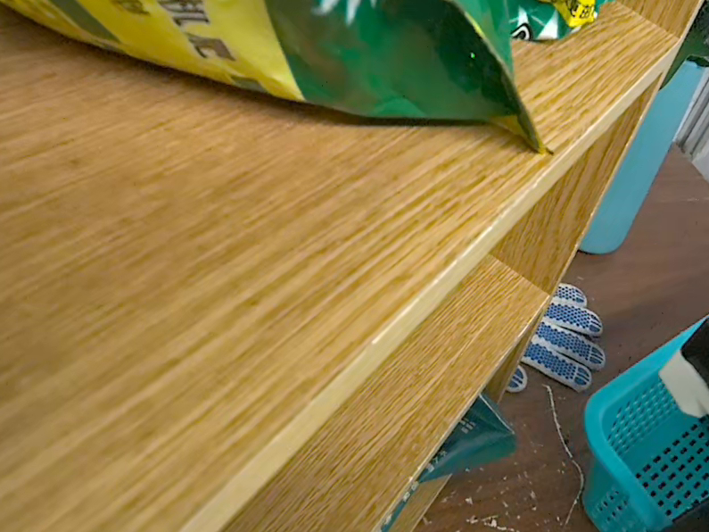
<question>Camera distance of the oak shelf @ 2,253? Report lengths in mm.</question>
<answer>104 mm</answer>
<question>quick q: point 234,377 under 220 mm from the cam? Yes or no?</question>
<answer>yes</answer>
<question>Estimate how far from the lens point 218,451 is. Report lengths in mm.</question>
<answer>85 mm</answer>
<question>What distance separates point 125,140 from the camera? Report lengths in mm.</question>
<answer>126 mm</answer>
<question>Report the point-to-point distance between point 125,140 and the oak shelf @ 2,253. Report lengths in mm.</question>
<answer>31 mm</answer>
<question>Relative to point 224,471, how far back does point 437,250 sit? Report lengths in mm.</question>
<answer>37 mm</answer>
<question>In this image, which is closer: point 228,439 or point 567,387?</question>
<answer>point 228,439</answer>
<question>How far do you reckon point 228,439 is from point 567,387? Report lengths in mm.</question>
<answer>479 mm</answer>
